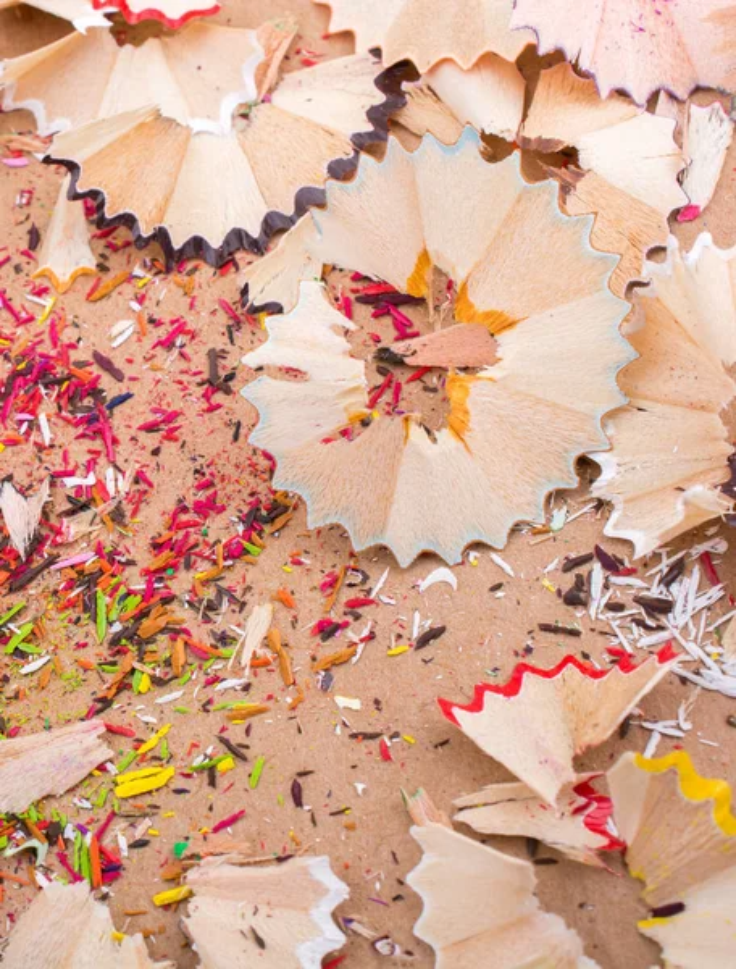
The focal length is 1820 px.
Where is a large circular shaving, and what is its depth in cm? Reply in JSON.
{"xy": [496, 333], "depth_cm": 12.6}
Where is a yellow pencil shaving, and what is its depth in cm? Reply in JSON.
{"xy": [144, 784], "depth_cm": 11.7}
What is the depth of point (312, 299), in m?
0.128
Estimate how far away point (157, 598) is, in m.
0.122
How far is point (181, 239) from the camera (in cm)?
13.5
